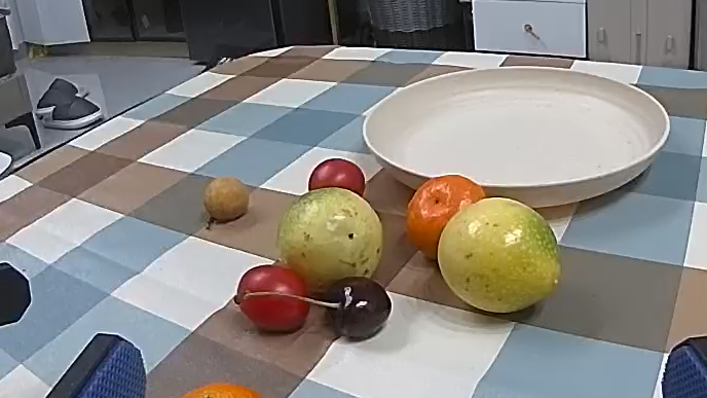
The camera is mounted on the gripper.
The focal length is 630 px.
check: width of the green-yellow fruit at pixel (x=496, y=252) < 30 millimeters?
no
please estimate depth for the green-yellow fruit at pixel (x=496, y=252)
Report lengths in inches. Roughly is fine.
10 inches
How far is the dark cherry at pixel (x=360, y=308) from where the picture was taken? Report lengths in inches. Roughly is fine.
10 inches
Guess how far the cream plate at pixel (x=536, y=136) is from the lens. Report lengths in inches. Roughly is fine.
17 inches
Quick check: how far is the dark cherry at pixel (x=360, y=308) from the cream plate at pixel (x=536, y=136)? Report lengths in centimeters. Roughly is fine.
22 centimeters
